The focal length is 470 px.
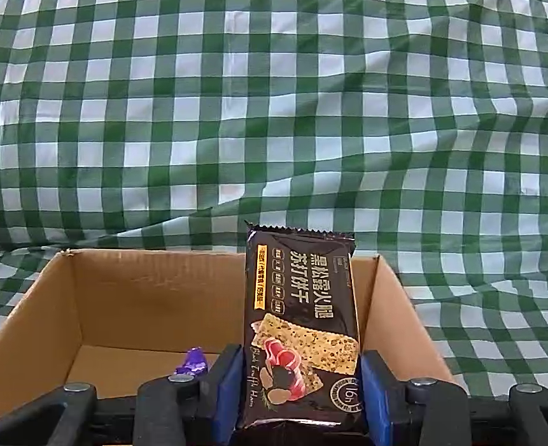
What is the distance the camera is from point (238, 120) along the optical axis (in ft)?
1.93

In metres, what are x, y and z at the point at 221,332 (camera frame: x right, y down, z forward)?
(-0.048, 0.097, 0.419)

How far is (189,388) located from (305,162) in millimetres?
517

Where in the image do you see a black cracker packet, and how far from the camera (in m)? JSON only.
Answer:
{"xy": [302, 323], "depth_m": 0.152}

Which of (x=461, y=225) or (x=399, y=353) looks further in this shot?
(x=461, y=225)

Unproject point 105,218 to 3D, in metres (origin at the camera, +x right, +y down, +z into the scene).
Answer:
(-0.218, -0.007, 0.593)

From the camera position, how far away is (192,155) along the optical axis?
1.931 ft

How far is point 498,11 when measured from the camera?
597 millimetres

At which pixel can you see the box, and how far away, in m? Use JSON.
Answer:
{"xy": [47, 304], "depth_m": 0.348}

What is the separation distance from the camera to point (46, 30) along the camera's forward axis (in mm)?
580

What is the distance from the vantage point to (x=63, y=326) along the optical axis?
1.240 ft

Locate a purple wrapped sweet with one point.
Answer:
(191, 362)

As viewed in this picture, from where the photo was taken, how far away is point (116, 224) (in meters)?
0.60

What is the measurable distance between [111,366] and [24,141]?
1.120 ft

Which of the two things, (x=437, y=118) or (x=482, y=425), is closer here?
(x=482, y=425)

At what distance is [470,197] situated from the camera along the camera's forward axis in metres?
0.62

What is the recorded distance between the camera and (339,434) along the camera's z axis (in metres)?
0.12

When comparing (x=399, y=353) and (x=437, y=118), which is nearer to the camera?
(x=399, y=353)

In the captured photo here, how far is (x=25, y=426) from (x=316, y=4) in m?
0.62

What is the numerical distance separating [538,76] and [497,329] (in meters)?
0.37
